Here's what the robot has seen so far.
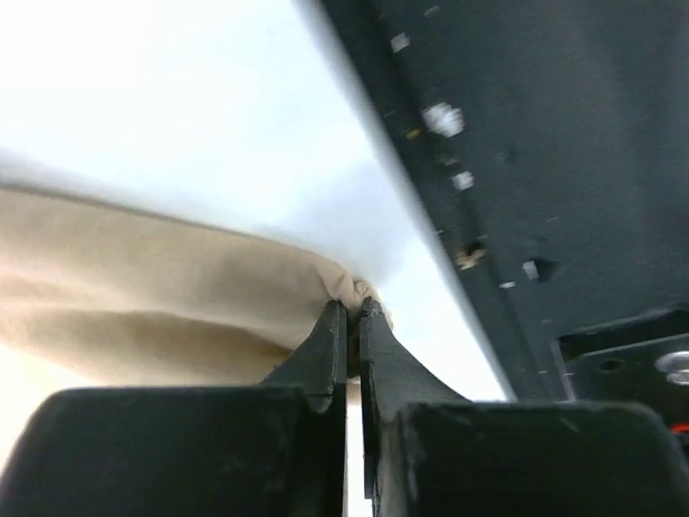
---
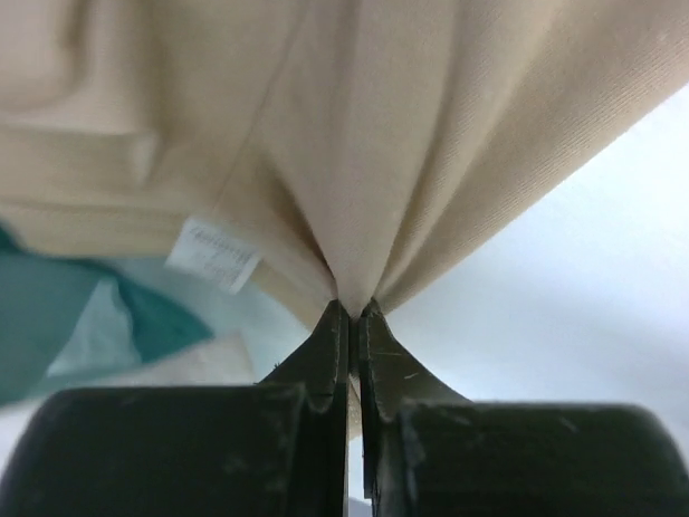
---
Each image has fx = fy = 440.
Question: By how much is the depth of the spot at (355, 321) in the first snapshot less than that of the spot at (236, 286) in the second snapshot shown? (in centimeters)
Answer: 6.1 cm.

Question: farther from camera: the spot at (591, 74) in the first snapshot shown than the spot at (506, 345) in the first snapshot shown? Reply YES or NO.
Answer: NO.

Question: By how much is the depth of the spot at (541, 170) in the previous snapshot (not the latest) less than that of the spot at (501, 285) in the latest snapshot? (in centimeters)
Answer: 4.7 cm.

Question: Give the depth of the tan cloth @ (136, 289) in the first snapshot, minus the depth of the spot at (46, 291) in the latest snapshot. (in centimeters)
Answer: -3.9 cm.

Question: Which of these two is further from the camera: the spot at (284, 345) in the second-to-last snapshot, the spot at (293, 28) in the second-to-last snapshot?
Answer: The spot at (284, 345) in the second-to-last snapshot.

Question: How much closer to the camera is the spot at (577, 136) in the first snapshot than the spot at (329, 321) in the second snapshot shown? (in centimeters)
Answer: 2.0 cm.

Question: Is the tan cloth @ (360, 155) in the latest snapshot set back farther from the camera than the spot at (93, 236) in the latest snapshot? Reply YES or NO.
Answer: NO.

